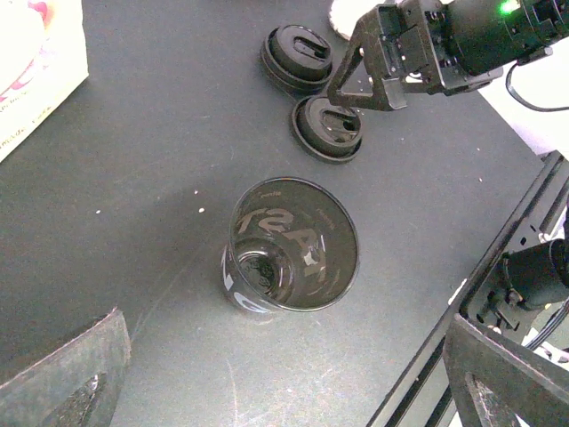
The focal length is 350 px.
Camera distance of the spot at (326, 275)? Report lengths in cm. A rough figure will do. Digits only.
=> 25
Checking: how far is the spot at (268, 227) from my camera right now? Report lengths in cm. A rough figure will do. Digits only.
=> 28
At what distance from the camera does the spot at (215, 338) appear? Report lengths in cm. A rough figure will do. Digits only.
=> 26
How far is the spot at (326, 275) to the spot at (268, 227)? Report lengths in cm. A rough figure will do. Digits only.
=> 6
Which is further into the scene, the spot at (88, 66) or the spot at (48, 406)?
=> spot at (88, 66)
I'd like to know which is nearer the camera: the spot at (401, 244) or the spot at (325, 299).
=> spot at (325, 299)
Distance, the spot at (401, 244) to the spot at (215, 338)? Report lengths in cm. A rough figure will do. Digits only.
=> 21
